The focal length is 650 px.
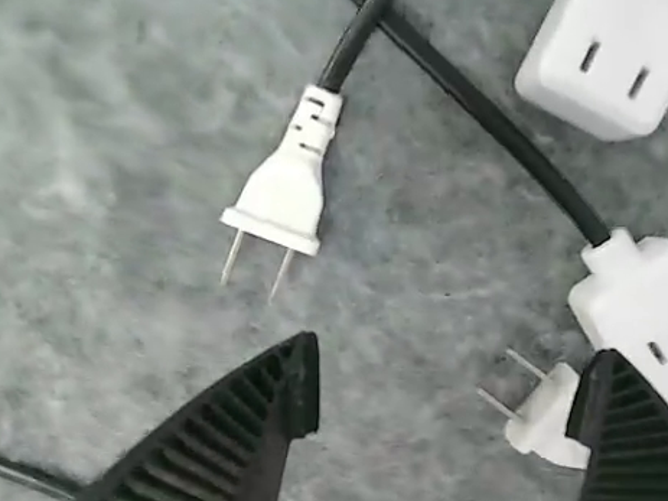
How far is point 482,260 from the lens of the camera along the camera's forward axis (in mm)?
166

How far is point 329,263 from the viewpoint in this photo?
0.168 meters

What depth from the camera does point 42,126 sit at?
166mm

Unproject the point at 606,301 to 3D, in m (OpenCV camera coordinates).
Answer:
(0.063, 0.012, 0.147)

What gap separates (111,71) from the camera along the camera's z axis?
0.536ft

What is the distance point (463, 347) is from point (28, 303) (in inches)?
4.47

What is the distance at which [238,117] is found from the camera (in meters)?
0.163

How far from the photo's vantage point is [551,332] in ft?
0.549

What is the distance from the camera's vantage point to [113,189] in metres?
0.167

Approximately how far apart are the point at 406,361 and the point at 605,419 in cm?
7.1

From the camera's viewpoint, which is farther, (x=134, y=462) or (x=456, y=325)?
(x=456, y=325)

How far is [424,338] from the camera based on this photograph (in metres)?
0.170

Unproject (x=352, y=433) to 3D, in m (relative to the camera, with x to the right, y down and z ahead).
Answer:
(0.005, 0.049, 0.175)

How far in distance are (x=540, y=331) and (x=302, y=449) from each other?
2.79 inches

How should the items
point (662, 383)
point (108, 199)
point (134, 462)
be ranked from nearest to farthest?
point (134, 462) → point (662, 383) → point (108, 199)

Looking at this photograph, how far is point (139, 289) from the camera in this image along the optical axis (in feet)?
0.562

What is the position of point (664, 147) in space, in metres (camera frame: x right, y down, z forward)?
(0.082, -0.026, 0.159)

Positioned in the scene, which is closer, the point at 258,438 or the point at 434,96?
the point at 258,438

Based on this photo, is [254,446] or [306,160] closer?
[254,446]

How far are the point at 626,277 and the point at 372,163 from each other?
6.6cm

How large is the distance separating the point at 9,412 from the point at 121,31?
0.340 feet

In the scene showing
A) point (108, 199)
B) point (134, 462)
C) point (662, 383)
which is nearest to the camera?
point (134, 462)

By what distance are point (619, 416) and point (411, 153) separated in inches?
3.25
